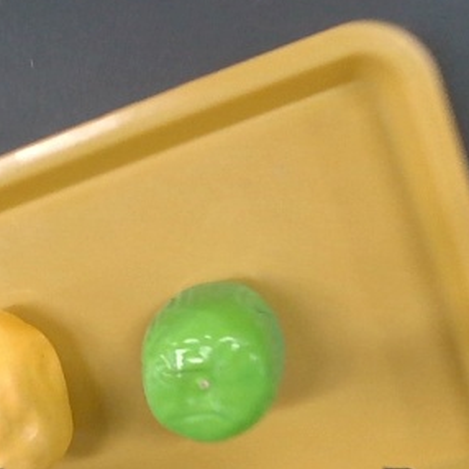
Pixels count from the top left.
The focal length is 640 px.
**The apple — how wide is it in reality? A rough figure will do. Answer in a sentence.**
The real width of the apple is roughly 6 cm.

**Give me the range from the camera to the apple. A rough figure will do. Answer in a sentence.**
The range from the camera to the apple is 27 cm.

